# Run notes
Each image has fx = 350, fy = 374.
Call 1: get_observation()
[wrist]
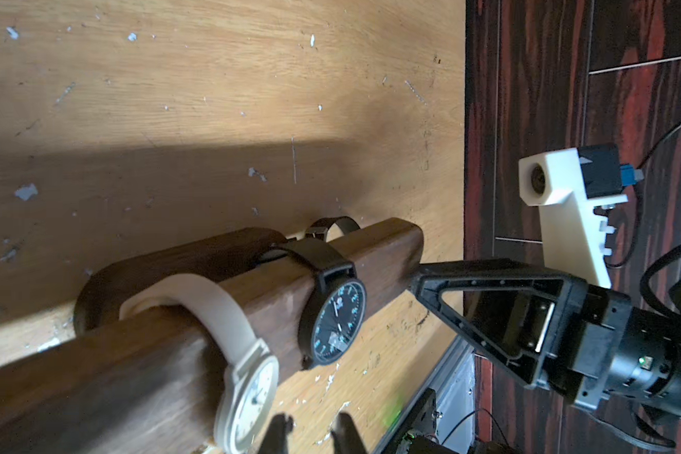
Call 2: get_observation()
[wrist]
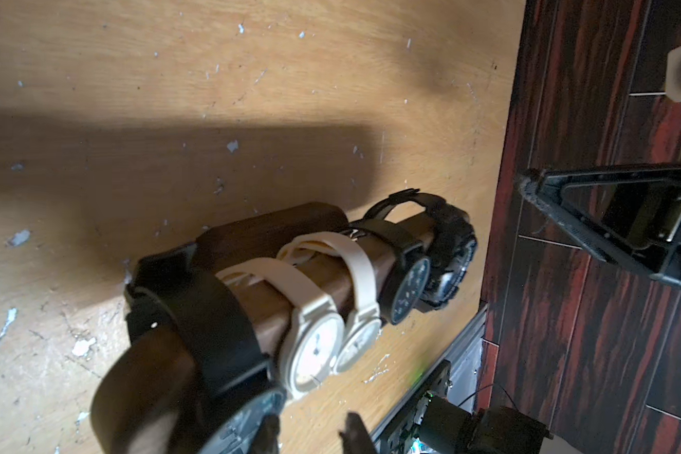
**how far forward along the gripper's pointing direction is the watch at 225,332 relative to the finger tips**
~0.8 in

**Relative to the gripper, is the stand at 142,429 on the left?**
yes

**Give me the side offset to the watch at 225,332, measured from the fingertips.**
left by 1.0 in

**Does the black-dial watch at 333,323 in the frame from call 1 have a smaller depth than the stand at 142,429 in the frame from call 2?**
no

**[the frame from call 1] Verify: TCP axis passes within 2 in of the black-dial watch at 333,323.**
yes

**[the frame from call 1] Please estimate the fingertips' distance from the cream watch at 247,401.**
~1.1 in

